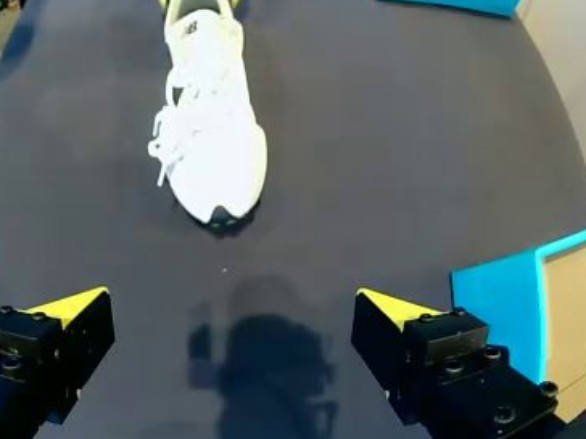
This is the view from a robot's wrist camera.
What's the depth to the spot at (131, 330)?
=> About 310 mm
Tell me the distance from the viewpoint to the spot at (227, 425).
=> About 298 mm
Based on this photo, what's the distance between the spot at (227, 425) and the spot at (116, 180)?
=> About 294 mm
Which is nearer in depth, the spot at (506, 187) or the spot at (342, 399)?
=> The spot at (342, 399)
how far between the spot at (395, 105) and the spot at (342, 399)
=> About 340 mm
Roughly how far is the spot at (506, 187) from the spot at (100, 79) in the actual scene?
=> About 558 mm
